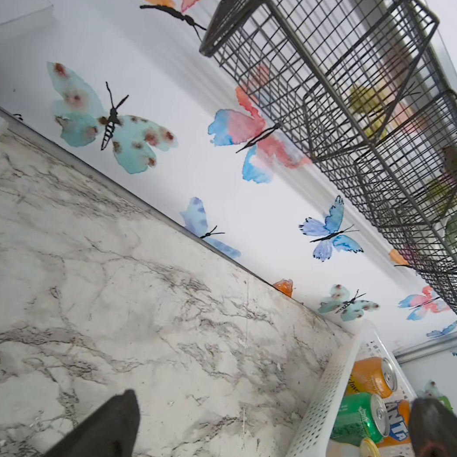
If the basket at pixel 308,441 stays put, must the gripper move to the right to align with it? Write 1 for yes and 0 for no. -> 1
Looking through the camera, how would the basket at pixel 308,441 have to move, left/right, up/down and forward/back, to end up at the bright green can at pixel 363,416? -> right: 0.086 metres / up: 0.003 metres / forward: 0.051 metres
